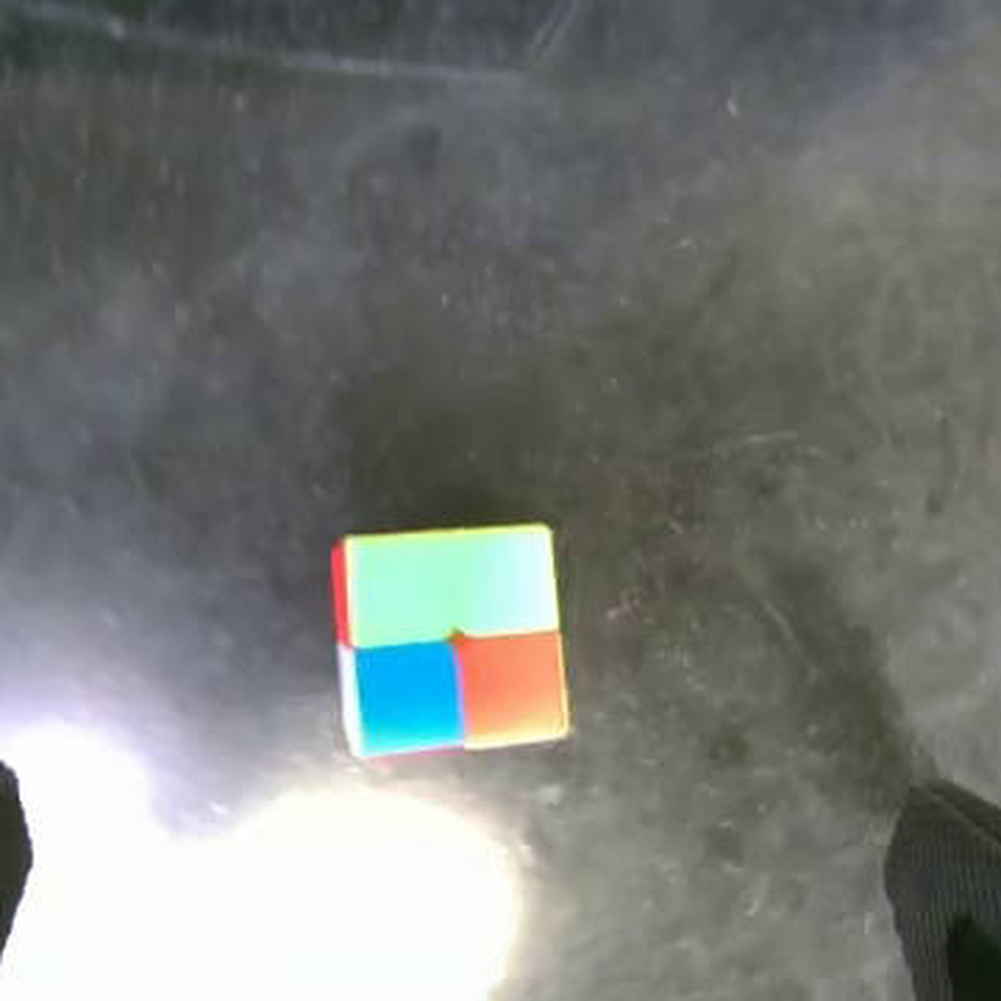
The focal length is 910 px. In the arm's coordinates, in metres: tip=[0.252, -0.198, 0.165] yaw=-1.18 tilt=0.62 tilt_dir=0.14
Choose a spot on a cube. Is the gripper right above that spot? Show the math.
Cube: at (457, 640)
Where the gripper would land: (378, 692)
Error right in the picture ~ 0.018 m
Error up in the picture ~ 0.011 m
Picture right, in the arm's axes = (cos(yaw), sin(yaw)) = (cos(-1.18), sin(-1.18)) = (0.381, -0.925)
Picture up, in the arm's axes = (-sin(yaw), cos(yaw)) = (0.925, 0.381)
Move = error right * picture right + error up * picture up = 0.018 * (0.381, -0.925) + 0.011 * (0.925, 0.381) = (0.017, -0.012) m
Target = tip + move = (0.252, -0.198) + (0.017, -0.012) = (0.269, -0.210) m
Length of the move = sqrt(0.017**2 + (-0.012)**2) = 0.021 m
Lined up (within 0.02 m)? 0.021 >= 0.02, so no
